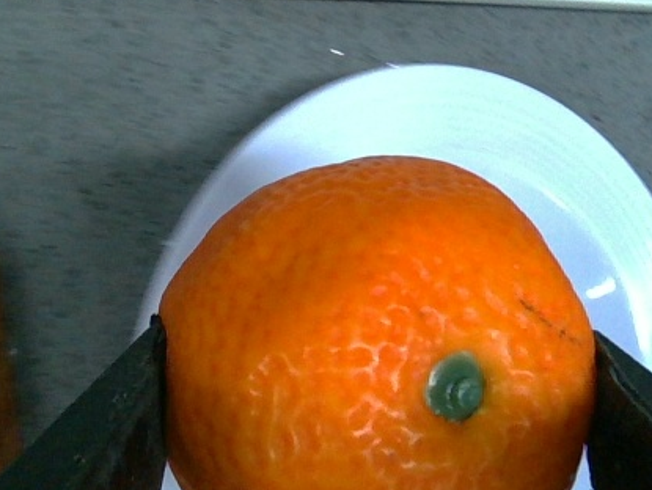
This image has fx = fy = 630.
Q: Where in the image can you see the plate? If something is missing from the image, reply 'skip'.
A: (643, 261)
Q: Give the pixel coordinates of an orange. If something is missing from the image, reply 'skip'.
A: (376, 372)
